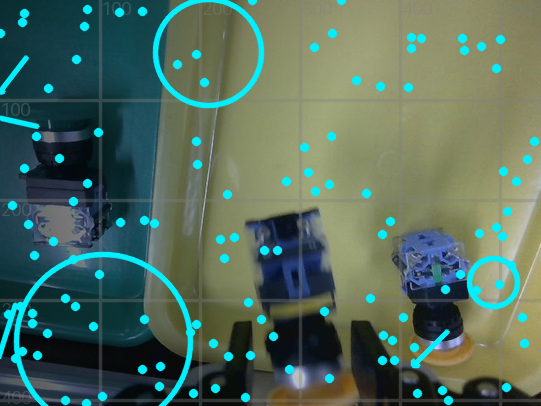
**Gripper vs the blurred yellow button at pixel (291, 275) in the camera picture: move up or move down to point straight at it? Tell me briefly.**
The gripper should go up.

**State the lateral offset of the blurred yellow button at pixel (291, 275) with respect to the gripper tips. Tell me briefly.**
From here, 0.4 cm left.

